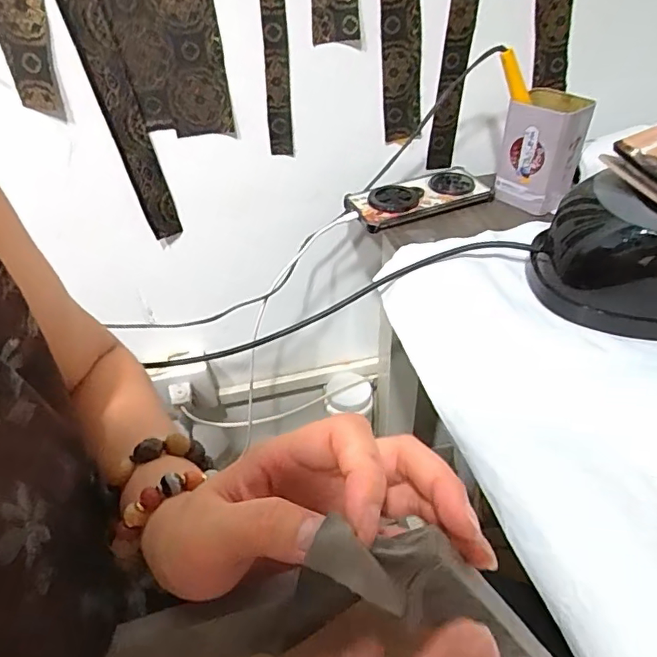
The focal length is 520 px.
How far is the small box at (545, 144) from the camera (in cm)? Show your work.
Edges: (557, 90), (523, 211)
Actual span parallel to the image plane ~ 14.0 cm
Span in the image = sqrt((557 - 523)**2 + (211 - 90)**2) = 126 px
Depth = focal length * actual span / span in the image = 520 * 14.0 / 126 = 57.8 cm
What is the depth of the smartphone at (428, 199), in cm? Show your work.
Edges: (360, 221), (494, 187)
Actual span parallel to the image plane ~ 16.4 cm
Span in the image = sqrt((494 - 360)**2 + (221 - 187)**2) = 138 px
Depth = focal length * actual span / span in the image = 520 * 16.4 / 138 = 61.8 cm
